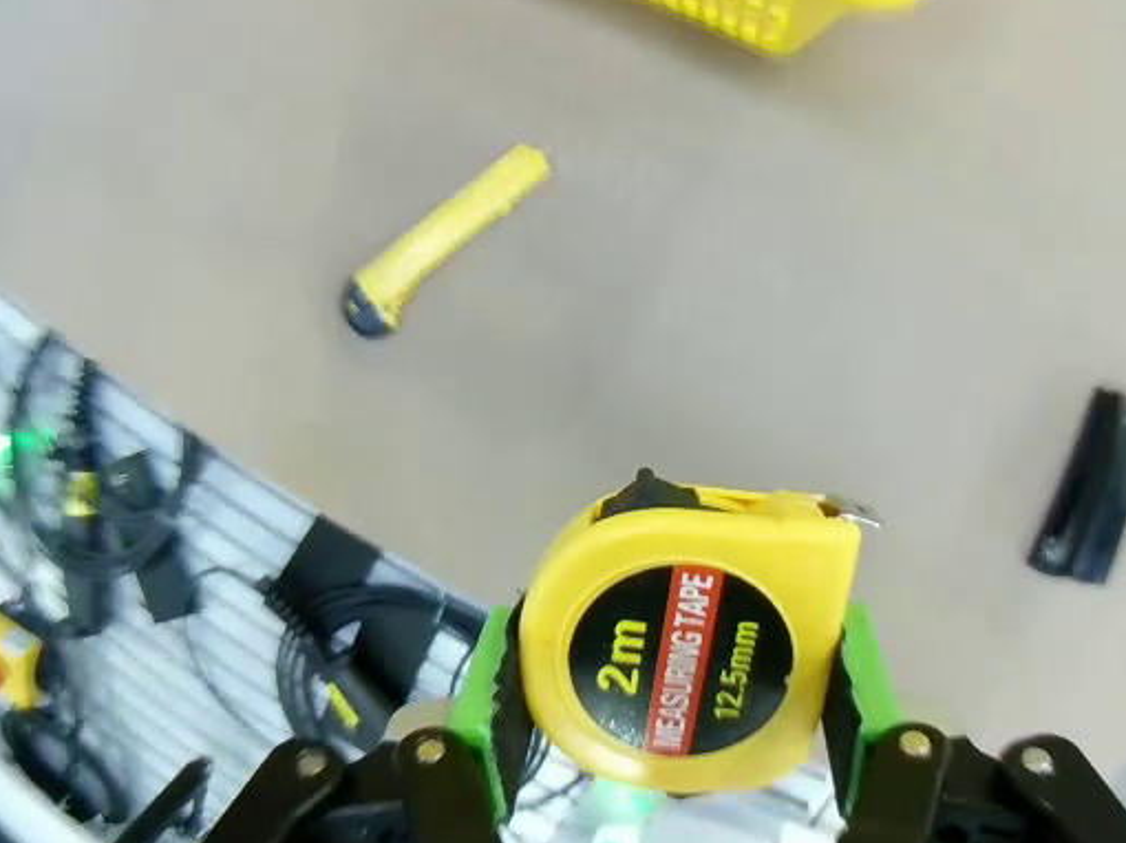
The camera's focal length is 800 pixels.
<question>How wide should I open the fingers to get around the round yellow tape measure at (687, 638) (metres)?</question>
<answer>0.053 metres</answer>
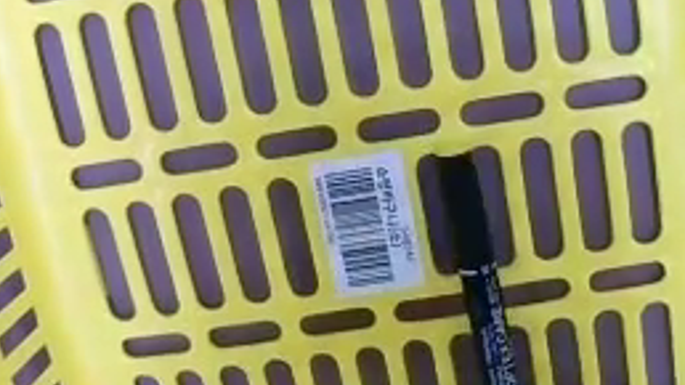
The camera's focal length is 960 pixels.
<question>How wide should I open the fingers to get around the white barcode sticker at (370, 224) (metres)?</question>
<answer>0.025 metres</answer>
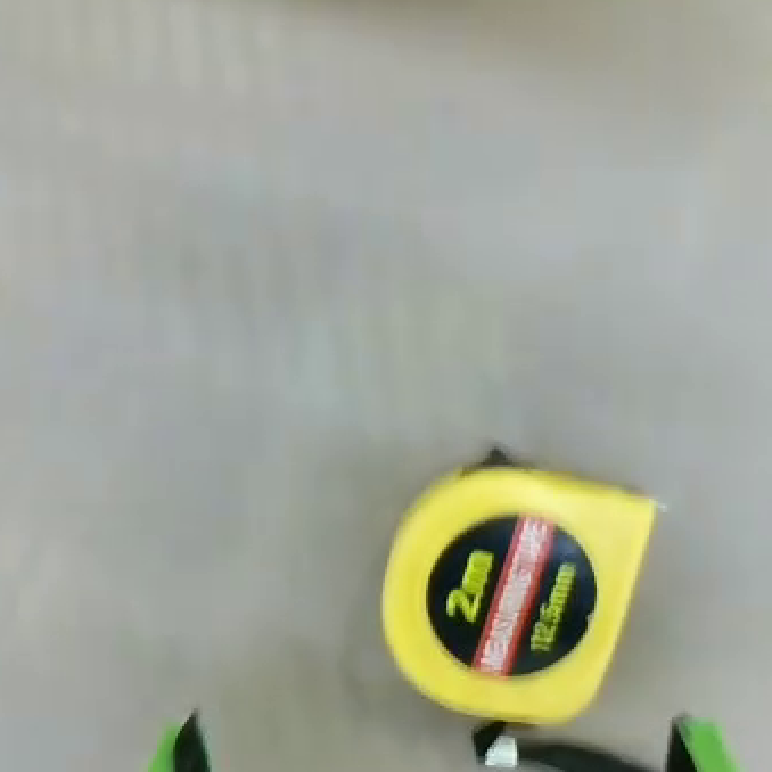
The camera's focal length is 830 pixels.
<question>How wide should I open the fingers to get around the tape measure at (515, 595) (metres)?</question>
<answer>0.057 metres</answer>
